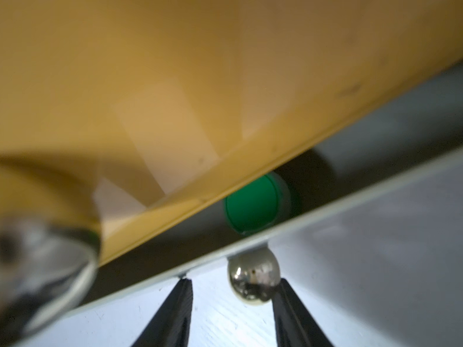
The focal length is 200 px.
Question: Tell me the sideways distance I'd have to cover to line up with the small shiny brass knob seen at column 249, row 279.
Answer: right: 0.3 inches

